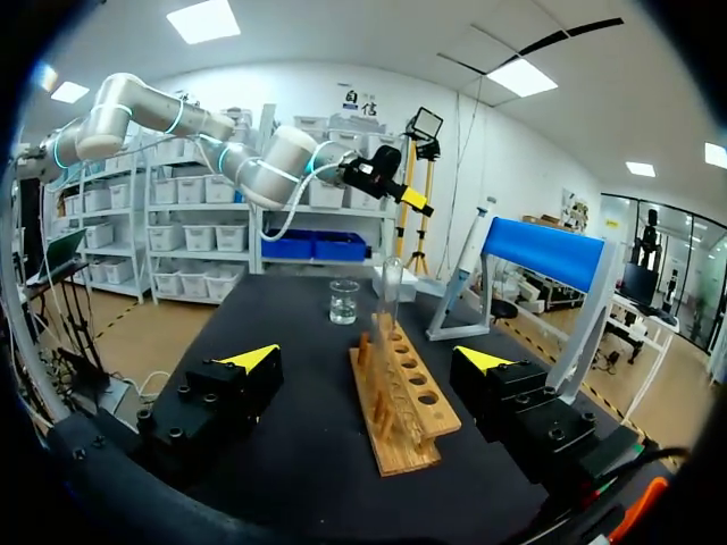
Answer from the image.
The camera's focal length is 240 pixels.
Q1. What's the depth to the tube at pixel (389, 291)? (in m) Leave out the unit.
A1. 0.23

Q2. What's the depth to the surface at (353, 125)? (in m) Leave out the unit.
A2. 2.16

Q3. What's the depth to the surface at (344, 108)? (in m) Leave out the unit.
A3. 2.09

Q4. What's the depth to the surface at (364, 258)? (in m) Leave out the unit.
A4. 1.97

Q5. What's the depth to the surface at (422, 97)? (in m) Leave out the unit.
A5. 2.20

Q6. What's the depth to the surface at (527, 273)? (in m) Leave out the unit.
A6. 2.86

